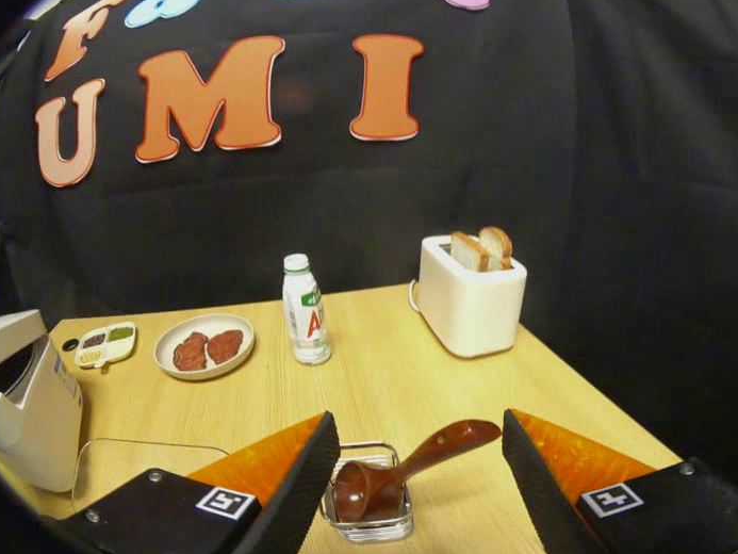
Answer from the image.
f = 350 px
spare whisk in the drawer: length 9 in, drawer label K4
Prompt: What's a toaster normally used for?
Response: It's used to brown slices of bread with heat.

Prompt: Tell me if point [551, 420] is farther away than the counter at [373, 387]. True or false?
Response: False.

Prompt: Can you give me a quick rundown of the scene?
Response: A two-fingered gripper with orange pads faces a light wood table in front of a black cloth backdrop with big orange letters on it. On the table are a white appliance, a small sectioned dish, a plate of meat, a bottle and a toaster with bread in it. A brown ladle rests in a small wire basket between the gripper fingers.

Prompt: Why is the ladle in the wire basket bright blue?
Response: It isn't blue, the ladle is a dark reddish brown.

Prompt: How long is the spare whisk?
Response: The spare whisk is 9 in long.

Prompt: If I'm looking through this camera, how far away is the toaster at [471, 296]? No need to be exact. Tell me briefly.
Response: Looks like 18 inches.

